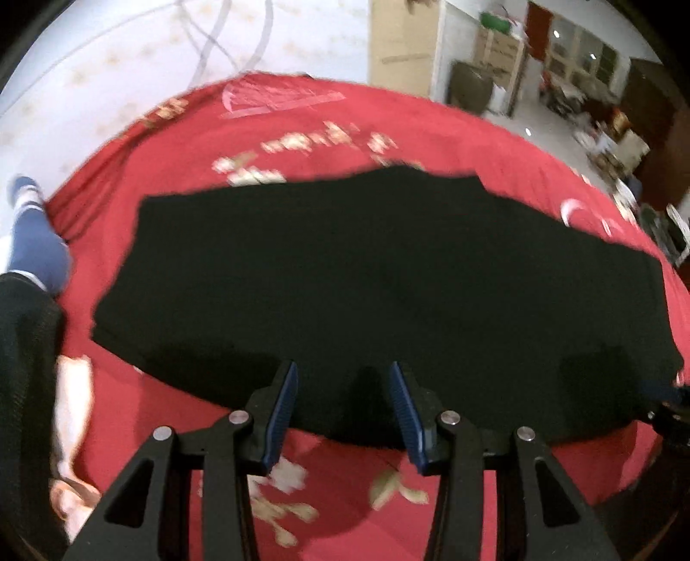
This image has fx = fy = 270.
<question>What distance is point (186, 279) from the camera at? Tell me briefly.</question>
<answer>Somewhere near 17.0 cm.</answer>
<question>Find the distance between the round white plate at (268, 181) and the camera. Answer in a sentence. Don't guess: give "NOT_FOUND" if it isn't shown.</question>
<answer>NOT_FOUND</answer>
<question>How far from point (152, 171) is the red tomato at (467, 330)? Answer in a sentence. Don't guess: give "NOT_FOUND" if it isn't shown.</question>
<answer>NOT_FOUND</answer>
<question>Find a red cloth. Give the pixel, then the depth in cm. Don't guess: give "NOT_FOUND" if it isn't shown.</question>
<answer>(301, 129), 27.2 cm</answer>
